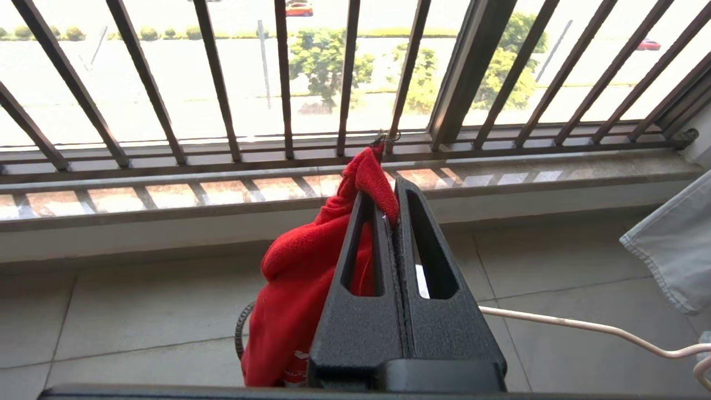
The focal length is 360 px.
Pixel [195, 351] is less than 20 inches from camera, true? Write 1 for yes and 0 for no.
0
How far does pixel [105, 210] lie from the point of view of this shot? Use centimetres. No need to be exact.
Close to 85 centimetres.
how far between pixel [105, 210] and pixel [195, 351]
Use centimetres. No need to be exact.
I get 43 centimetres.
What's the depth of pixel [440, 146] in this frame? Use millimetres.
Somewhere near 1015 millimetres.
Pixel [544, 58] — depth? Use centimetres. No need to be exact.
The depth is 89 centimetres.
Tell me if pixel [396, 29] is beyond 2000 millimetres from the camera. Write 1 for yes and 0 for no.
0
